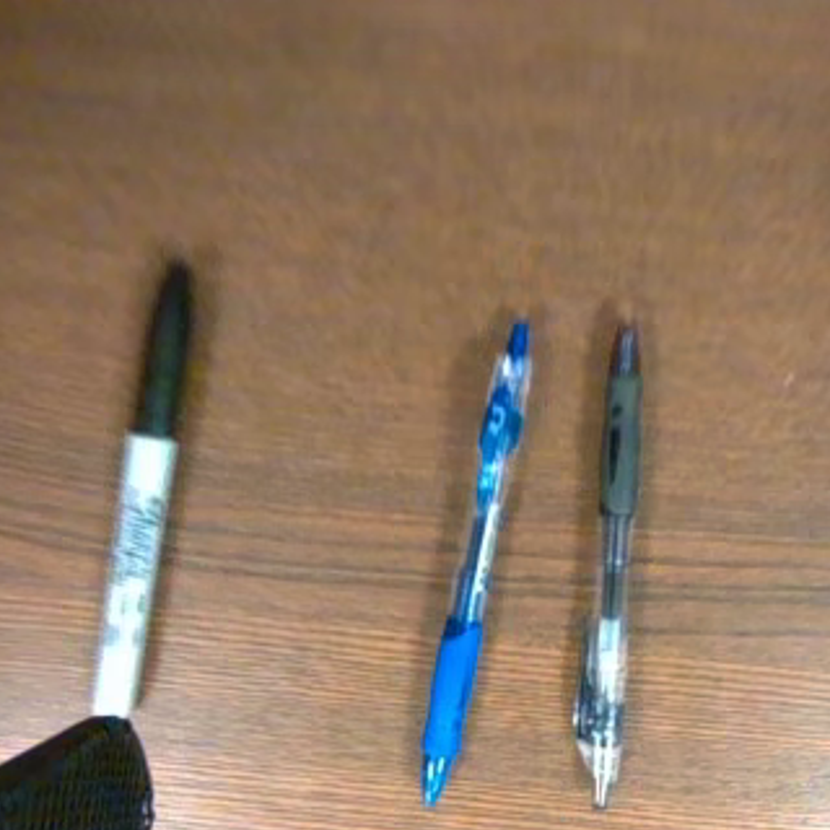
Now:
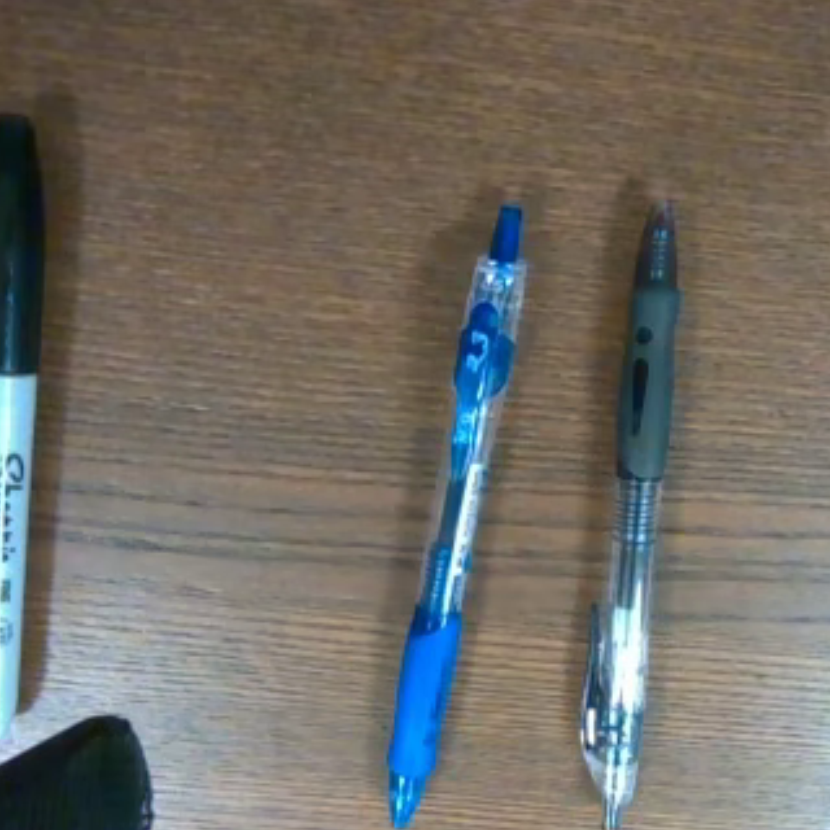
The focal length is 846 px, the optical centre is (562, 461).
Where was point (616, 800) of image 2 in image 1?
[604, 779]
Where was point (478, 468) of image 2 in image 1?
[496, 509]
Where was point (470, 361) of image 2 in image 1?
[492, 428]
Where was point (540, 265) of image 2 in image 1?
[542, 362]
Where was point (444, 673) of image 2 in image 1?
[468, 671]
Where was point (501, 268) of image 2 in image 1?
[514, 364]
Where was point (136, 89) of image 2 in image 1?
[261, 243]
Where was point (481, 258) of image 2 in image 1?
[499, 357]
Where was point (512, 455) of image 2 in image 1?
[521, 502]
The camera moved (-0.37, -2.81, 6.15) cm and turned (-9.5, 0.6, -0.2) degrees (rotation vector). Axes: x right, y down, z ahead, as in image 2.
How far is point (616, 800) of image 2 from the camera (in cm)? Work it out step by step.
Match in image 1: (604, 779)
Lens distortion: small
Without the rotation = (604, 779) rotated by (9.5, -0.6, 0.2) degrees = (593, 627)
Parallax in y = 627 - 800 = -173 px
Pixels from centre = 627 - 461 = 166 px
Depth = (focal length * move down - pixels from centre * move ahead) / parallax = (846 * (-2.81) - 166 * 6.15) / (-173) = (-2377.26 - 1020.9) / (-173) = -3398.16 / (-173) = 19.6 cm
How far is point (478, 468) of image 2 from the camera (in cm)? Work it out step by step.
Match in image 1: (496, 509)
Lens distortion: small
Without the rotation = (496, 509) rotated by (9.5, -0.6, 0.2) degrees = (487, 368)
Parallax in y = 368 - 468 = -100 px
Pixels from centre = 368 - 461 = -93 px
Depth = (focal length * move down - pixels from centre * move ahead) / parallax = (846 * (-2.81) - (-93) * 6.15) / (-100) = (-2377.26 - (-571.95)) / (-100) = -1805.31 / (-100) = 18.1 cm
